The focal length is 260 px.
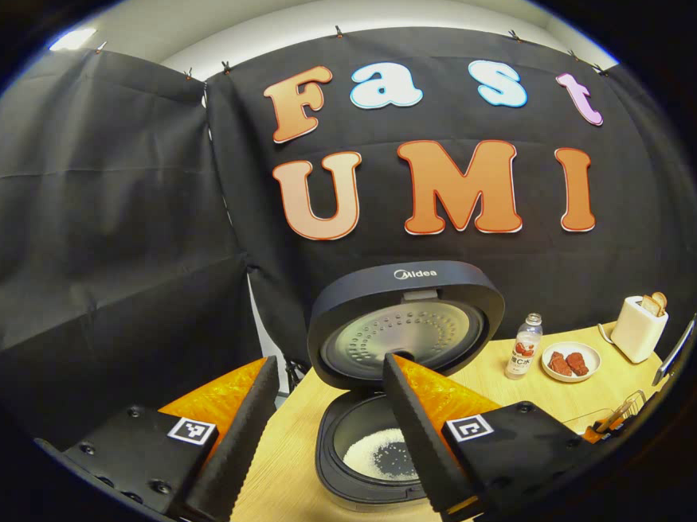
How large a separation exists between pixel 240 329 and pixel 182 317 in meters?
0.356

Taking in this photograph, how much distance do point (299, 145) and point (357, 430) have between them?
37.11 inches

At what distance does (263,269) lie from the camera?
104.6 centimetres

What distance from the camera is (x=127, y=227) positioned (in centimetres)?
50.7

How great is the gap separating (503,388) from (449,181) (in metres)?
0.632

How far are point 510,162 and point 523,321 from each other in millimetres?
540

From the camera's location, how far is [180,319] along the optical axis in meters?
0.653

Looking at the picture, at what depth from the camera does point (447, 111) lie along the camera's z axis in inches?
23.83

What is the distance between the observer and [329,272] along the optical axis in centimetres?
90.2

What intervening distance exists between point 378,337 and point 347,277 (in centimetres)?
10.8

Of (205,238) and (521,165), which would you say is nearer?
(521,165)

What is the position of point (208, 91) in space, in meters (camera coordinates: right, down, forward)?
(-0.669, -0.971, 0.850)

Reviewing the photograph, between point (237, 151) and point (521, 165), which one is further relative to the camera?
point (237, 151)

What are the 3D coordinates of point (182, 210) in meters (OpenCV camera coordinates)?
(-0.568, -0.200, 0.729)

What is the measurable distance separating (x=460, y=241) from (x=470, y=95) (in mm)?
533

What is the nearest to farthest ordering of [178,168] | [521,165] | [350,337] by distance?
[350,337] → [521,165] → [178,168]

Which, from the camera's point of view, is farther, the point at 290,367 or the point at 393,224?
the point at 290,367

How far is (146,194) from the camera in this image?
22.68 inches

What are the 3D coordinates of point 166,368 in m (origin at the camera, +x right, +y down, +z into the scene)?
(-0.543, 0.378, 0.562)

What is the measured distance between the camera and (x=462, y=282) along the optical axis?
205 mm

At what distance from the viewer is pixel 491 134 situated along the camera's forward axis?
0.573 m

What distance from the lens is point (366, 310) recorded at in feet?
0.759

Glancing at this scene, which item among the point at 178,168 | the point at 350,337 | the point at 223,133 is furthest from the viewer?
the point at 223,133
